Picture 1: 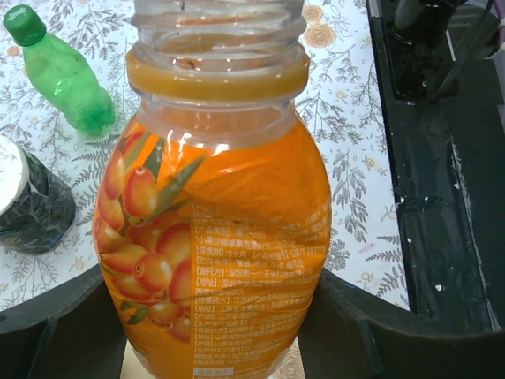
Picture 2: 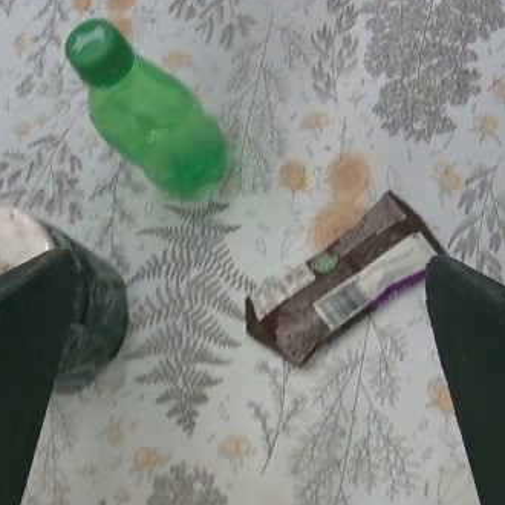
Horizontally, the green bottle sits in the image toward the left.
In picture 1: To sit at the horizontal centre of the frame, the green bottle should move right.
